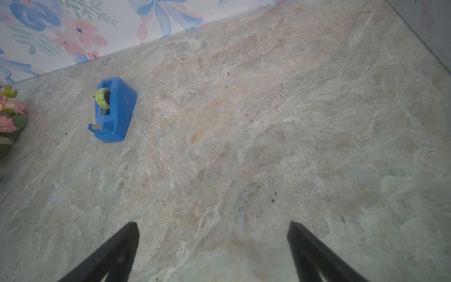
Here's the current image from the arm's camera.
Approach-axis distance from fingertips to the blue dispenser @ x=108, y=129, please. The blue dispenser @ x=108, y=129: 0.205 meters.
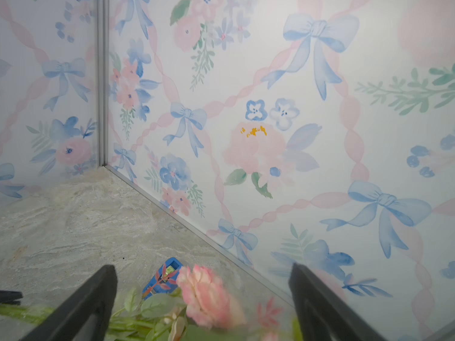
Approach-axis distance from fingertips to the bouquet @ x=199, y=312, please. The bouquet @ x=199, y=312: 0.043 meters.
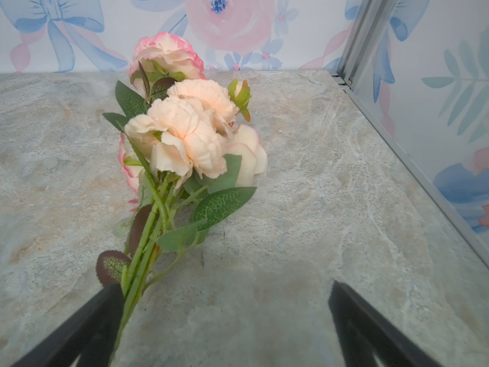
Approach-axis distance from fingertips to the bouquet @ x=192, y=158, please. The bouquet @ x=192, y=158: 0.081 meters.
